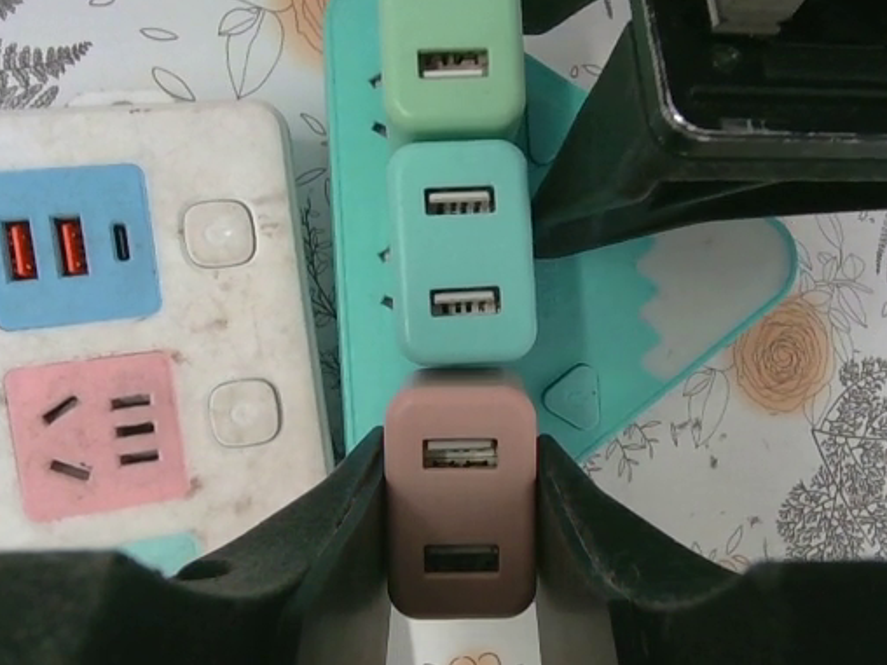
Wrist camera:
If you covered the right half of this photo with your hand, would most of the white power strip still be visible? Yes
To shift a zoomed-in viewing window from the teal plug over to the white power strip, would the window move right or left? Left
